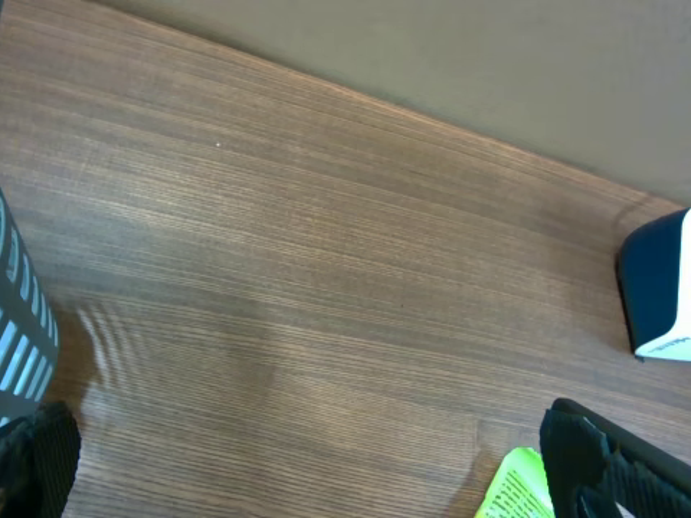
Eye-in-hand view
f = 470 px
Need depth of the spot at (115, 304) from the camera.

Measured from the camera, the spot at (115, 304) is 31.9 cm away.

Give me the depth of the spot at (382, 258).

The estimated depth of the spot at (382, 258) from the camera is 39.8 cm.

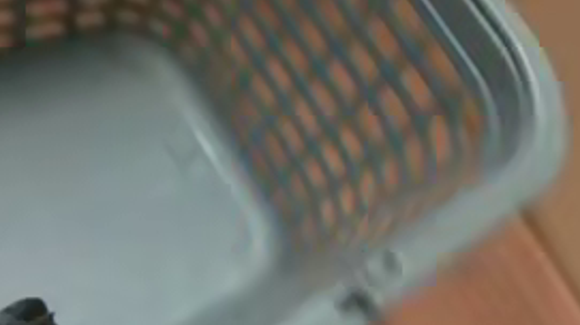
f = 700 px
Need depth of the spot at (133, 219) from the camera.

Measured from the camera, the spot at (133, 219) is 47.8 cm away.

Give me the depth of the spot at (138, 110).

The estimated depth of the spot at (138, 110) from the camera is 51.0 cm.

